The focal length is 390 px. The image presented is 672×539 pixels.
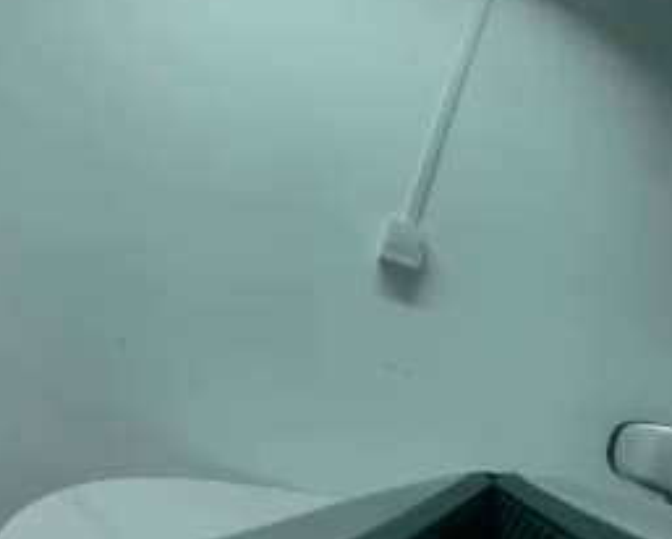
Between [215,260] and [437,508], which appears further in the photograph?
[215,260]

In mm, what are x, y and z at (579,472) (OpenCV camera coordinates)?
(604, 554, 830)

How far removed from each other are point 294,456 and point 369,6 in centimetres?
104.2

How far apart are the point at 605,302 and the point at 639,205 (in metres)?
0.31

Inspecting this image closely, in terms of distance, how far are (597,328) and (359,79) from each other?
851 millimetres

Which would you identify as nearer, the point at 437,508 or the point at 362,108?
the point at 437,508

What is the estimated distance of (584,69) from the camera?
34.10 inches

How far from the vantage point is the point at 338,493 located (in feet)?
2.73

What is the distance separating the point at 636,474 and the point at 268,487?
847 mm

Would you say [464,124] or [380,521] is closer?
[380,521]

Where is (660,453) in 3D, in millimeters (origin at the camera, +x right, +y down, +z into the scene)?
(114, 71, 103)

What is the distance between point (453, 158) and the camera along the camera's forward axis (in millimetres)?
858

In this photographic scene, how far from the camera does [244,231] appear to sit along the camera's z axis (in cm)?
85.4

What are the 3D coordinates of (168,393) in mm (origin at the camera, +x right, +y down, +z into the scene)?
(-360, 252, 843)

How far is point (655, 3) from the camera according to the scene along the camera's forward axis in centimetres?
87.9

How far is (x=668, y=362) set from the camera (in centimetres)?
83.9

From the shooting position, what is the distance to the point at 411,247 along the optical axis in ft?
2.65

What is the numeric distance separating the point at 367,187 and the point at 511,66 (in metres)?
0.49

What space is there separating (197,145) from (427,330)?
2.080 ft

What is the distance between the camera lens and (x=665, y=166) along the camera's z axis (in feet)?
2.81

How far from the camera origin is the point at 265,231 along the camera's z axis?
85.4 cm
